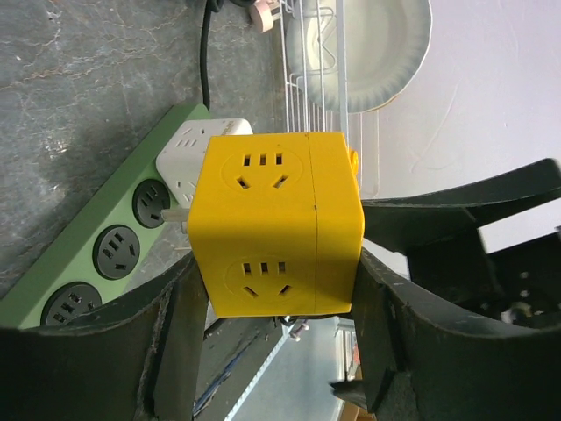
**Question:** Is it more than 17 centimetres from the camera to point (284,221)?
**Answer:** No.

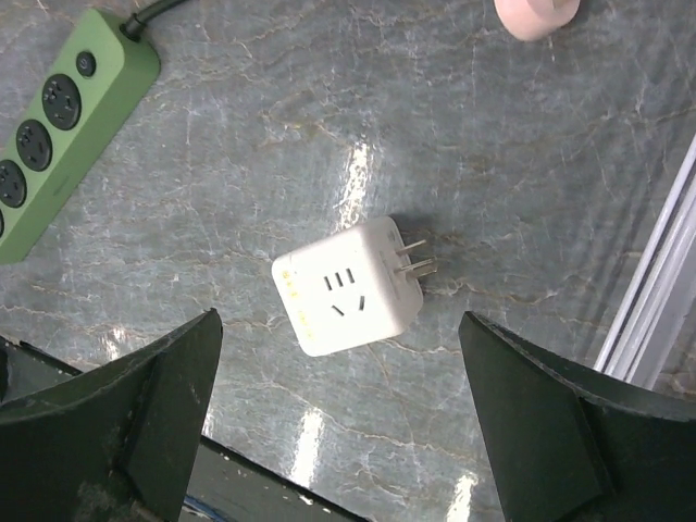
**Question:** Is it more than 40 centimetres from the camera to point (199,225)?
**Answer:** No.

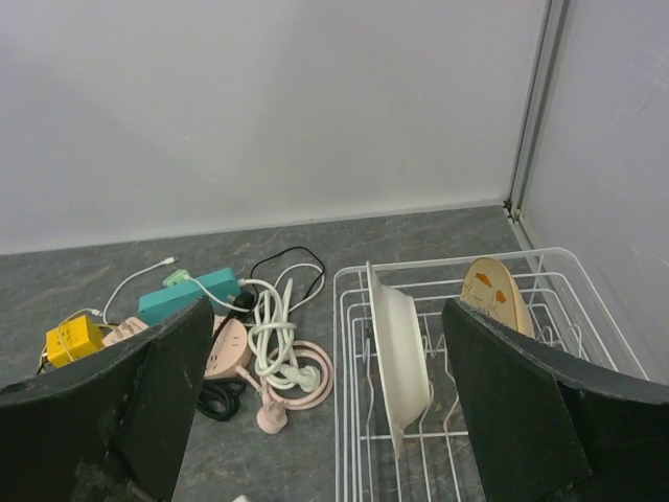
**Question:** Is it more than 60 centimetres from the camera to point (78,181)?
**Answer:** Yes.

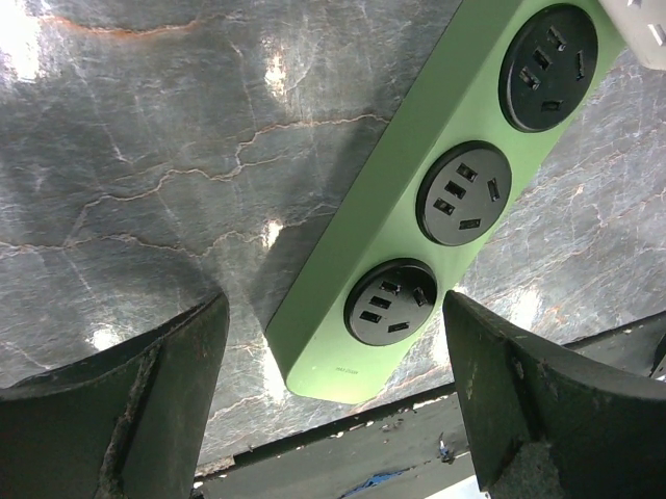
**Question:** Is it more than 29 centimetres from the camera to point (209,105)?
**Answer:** No.

